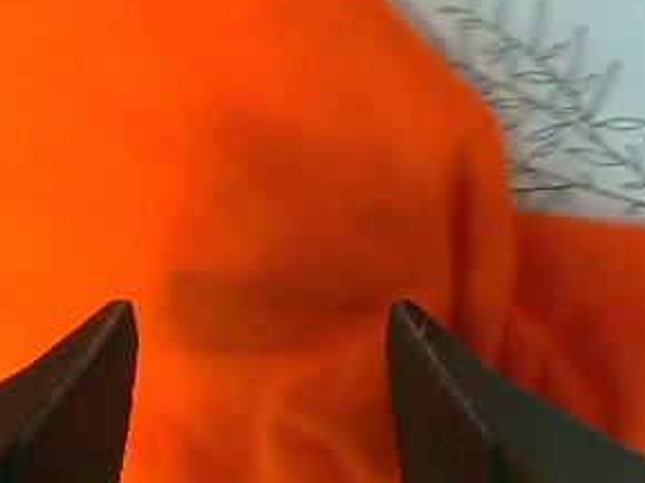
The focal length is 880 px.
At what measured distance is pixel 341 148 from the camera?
0.16 meters

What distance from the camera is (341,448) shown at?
17.0 cm

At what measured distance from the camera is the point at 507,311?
0.524 feet

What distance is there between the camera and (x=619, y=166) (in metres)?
0.15

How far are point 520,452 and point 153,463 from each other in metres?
0.11

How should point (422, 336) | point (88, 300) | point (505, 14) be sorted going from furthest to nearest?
point (88, 300) → point (505, 14) → point (422, 336)

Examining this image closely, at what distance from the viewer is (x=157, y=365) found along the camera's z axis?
176 millimetres

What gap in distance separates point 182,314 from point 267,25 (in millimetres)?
58

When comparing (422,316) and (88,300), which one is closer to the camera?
(422,316)

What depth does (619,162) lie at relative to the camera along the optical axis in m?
0.15

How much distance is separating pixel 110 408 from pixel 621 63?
9.9 centimetres

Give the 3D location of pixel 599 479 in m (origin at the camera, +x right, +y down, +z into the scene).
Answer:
(0.024, 0.021, 0.078)

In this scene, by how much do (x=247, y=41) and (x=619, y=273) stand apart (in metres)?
0.08

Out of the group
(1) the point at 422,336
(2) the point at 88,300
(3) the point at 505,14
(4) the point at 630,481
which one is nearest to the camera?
(4) the point at 630,481

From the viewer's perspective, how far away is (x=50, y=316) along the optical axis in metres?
0.18

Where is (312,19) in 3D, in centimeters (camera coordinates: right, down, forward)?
(-0.2, -3.9, 15.4)

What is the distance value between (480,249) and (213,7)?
0.211 feet

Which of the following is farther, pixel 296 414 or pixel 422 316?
pixel 296 414

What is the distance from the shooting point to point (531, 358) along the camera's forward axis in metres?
0.16

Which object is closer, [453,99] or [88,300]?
[453,99]

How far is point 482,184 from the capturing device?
155 mm

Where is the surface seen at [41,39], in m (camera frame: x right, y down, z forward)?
(-0.055, -0.040, 0.167)

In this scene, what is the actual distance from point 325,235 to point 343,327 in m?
0.02
